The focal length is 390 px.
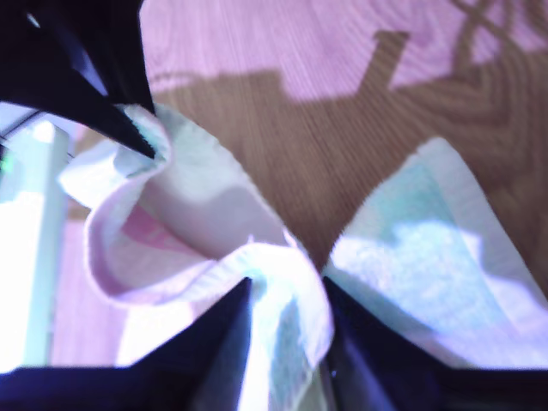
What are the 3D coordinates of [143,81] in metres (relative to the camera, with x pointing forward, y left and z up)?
(0.151, 0.050, 0.048)

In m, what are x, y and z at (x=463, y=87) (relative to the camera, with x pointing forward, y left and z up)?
(0.185, -0.090, 0.056)

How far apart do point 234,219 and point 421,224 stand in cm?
8.7

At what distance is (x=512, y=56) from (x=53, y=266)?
0.347 m

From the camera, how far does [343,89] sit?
0.221 metres

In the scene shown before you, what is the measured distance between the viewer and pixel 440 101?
0.617 ft

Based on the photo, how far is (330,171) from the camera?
20.3 cm

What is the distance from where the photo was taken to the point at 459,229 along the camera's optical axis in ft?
0.498

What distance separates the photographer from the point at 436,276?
148 mm

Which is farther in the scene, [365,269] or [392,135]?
[392,135]

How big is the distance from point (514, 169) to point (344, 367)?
0.379 feet

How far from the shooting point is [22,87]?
0.105 m

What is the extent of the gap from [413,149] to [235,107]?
0.412 feet

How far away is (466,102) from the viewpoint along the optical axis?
181 mm

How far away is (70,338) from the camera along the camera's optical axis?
0.250 meters

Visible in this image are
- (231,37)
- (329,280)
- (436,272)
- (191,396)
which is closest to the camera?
(191,396)

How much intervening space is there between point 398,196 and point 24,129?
0.405 meters

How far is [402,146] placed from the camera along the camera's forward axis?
0.617ft

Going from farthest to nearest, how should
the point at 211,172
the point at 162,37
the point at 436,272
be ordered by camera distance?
the point at 162,37 → the point at 211,172 → the point at 436,272

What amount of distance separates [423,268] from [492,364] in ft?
0.129

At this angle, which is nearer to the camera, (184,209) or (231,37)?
(184,209)

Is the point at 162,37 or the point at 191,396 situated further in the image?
the point at 162,37

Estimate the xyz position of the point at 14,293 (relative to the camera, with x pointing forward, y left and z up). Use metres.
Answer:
(0.311, 0.205, -0.069)
